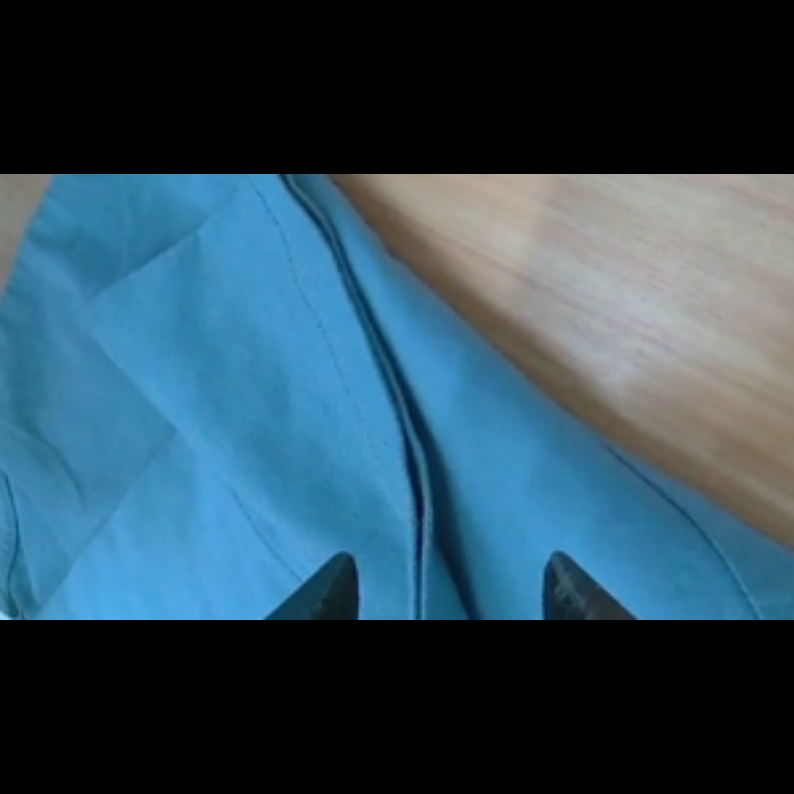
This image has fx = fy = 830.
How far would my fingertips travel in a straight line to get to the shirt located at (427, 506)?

It measures 0.039 meters.

